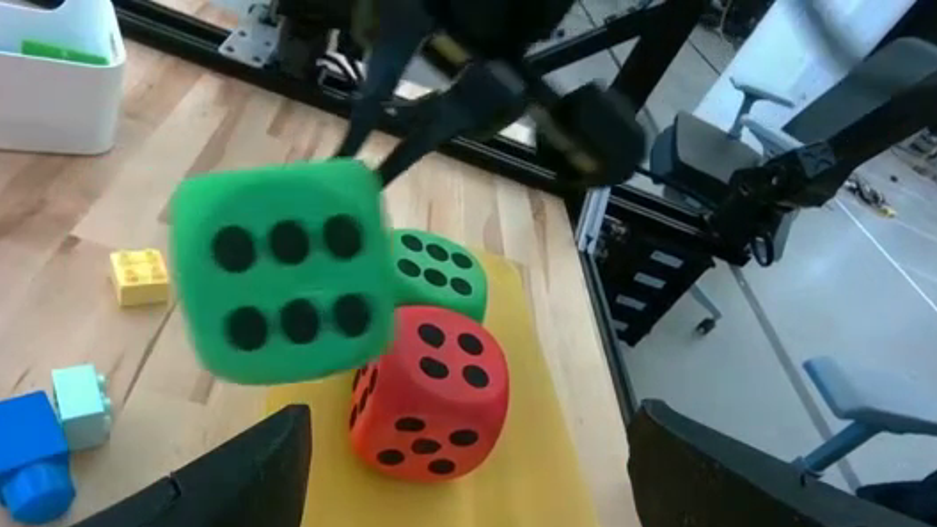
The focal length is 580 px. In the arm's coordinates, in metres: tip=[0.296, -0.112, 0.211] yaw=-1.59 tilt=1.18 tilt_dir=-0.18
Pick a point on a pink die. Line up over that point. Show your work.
Pink die: pixel (432, 394)
Going straight down, the gripper lands: below the picture
Gap right in the picture ≈ 0.055 m
Gap up in the picture ≈ 0.133 m
Picture right, in the arm's axes = (cos(yaw), sin(yaw)) = (cos(-1.59), sin(-1.59)) = (-0.019, -1.000)
Picture up, in the arm's axes = (-sin(yaw), cos(yaw)) = (1.000, -0.019)
Move = gap right × picture right + gap up × picture up = 0.055 × (-0.019, -1.000) + 0.133 × (1.000, -0.019) = (0.132, -0.058) m
Target = tip + move = (0.296, -0.112) + (0.132, -0.058) = (0.428, -0.170) m
Distance to move = √(0.132² + (-0.058)²) = 0.144 m
Lined up already (within 0.02 m)? 0.144 ≥ 0.02, so no
